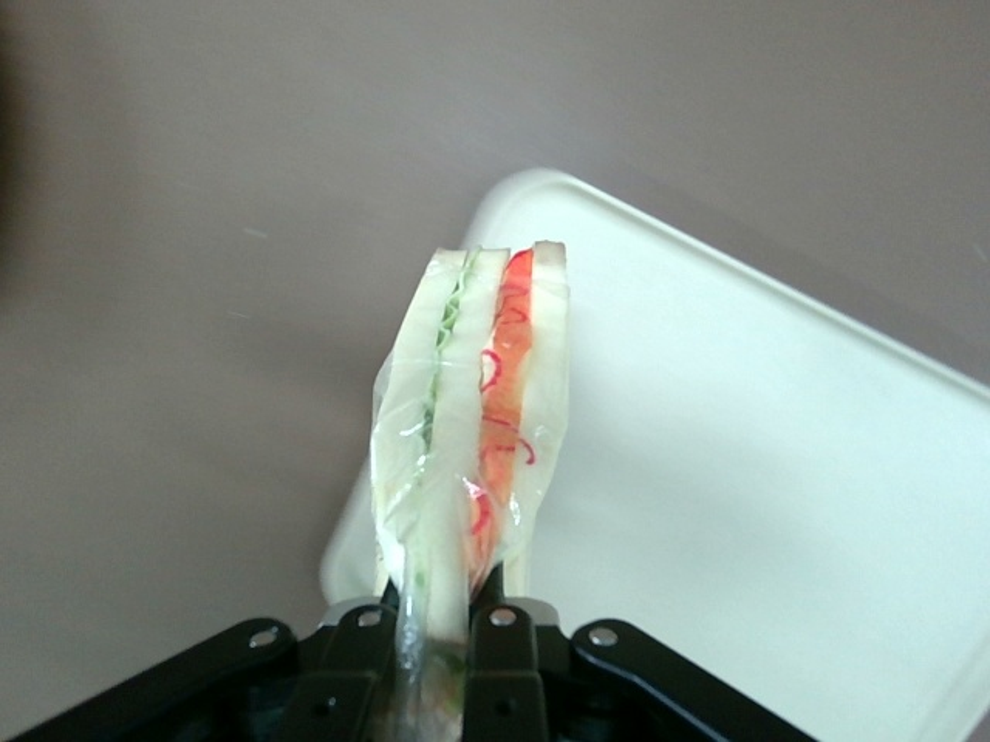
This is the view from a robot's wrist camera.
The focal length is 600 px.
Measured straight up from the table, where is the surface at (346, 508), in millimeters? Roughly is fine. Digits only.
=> 0
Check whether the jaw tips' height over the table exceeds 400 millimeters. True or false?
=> false
